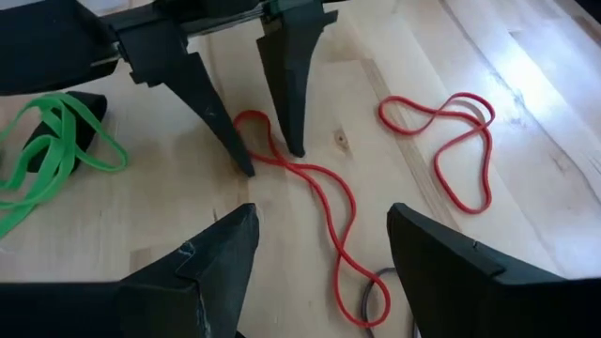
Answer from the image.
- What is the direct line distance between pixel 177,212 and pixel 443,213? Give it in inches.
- Best guess: 5.8 inches.
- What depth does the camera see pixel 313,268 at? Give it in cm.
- The depth is 15.5 centimetres.
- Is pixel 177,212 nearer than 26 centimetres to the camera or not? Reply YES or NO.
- YES
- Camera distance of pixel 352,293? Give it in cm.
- Pixel 352,293 sits about 15.1 centimetres away.
